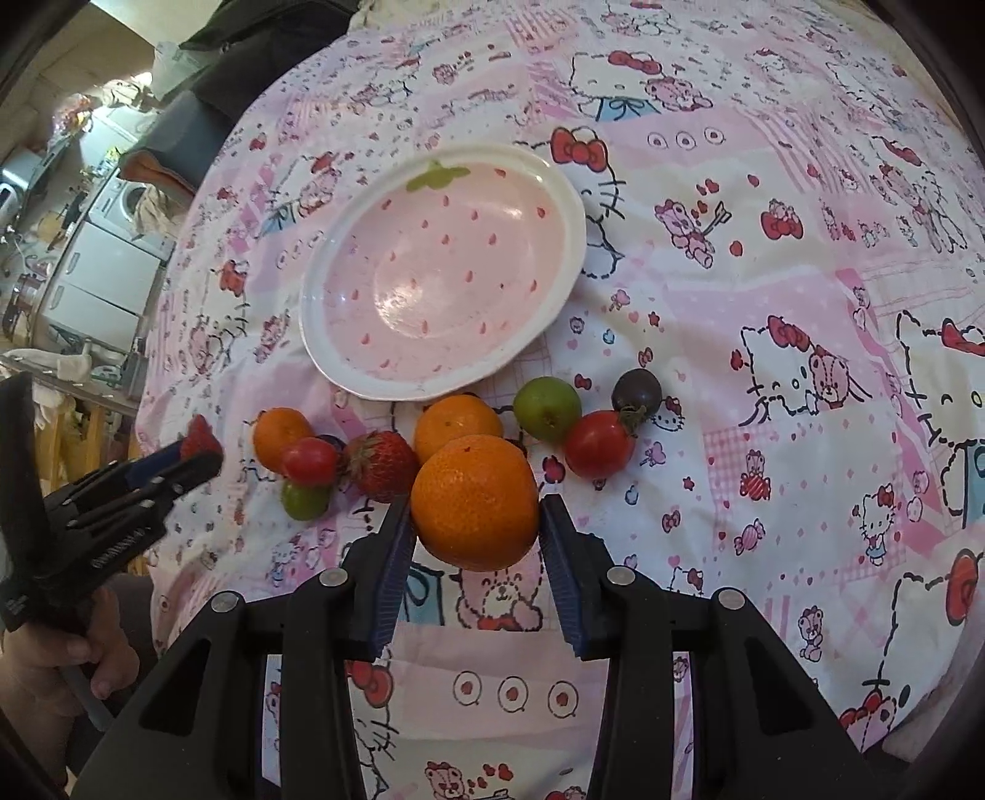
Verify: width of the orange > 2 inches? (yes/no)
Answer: no
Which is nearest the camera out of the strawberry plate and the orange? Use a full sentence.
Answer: Between the strawberry plate and the orange, the one that comes first in depth is the orange.
